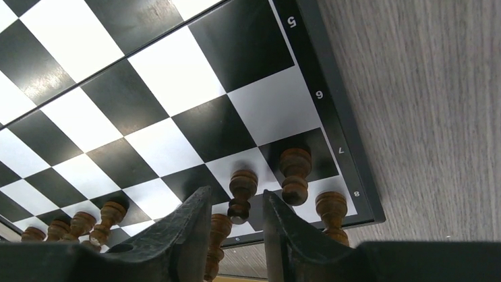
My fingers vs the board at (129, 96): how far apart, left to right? Maybe 0.049 meters left.
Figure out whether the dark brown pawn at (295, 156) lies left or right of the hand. I'm going with right.
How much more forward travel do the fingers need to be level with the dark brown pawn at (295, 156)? The dark brown pawn at (295, 156) is 0.008 meters ahead.
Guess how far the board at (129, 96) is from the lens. About 0.136 meters from the camera.
